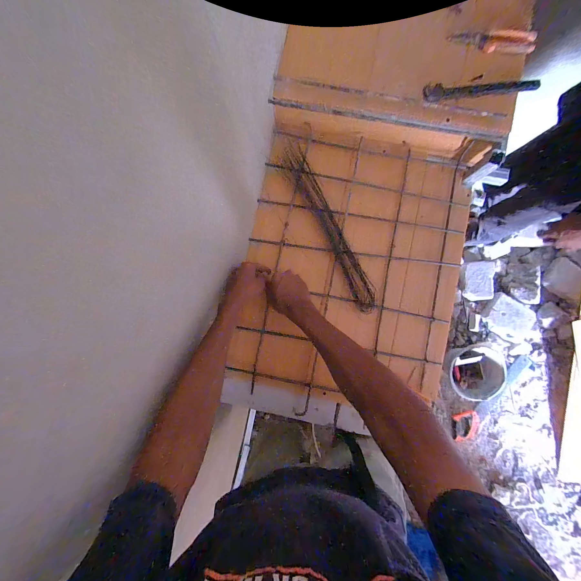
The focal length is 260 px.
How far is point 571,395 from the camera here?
135.7cm

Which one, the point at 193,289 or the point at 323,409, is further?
the point at 323,409

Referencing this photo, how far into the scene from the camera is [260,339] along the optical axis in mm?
642

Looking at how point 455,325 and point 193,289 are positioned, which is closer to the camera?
point 193,289

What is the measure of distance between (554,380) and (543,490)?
2.000 ft

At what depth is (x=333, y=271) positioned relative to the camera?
63.8cm

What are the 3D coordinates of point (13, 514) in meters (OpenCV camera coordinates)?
(-0.226, 0.182, 0.208)

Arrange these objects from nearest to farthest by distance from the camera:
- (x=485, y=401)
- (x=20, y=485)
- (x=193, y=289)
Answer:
(x=20, y=485) → (x=193, y=289) → (x=485, y=401)

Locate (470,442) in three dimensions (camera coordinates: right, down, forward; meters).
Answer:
(0.943, 0.799, 1.341)

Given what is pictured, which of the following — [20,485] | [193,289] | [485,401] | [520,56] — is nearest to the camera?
[20,485]

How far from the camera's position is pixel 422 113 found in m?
0.601

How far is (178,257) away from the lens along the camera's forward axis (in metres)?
0.410

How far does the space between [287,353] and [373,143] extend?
57.9cm

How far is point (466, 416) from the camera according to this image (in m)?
1.332

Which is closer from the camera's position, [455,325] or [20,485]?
[20,485]

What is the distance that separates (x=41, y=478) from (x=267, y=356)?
44.7cm

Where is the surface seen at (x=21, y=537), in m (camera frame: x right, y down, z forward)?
(-0.221, 0.203, 0.210)

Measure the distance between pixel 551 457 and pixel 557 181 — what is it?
1.557m

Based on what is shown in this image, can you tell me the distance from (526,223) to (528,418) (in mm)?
1205

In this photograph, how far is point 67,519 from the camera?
23.9 cm

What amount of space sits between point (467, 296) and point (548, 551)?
57.14 inches

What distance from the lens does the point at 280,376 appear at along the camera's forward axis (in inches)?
25.18

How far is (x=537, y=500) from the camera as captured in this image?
4.536ft
